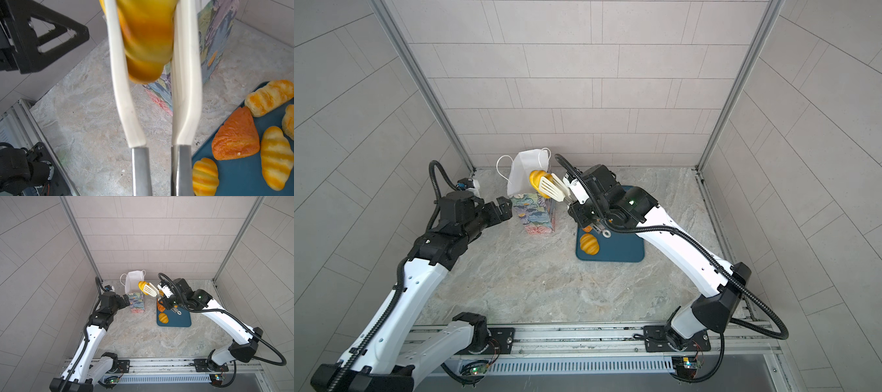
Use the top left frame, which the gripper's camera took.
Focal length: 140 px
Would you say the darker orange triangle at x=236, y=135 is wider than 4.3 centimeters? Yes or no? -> Yes
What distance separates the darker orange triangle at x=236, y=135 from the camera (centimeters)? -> 33.8 centimeters
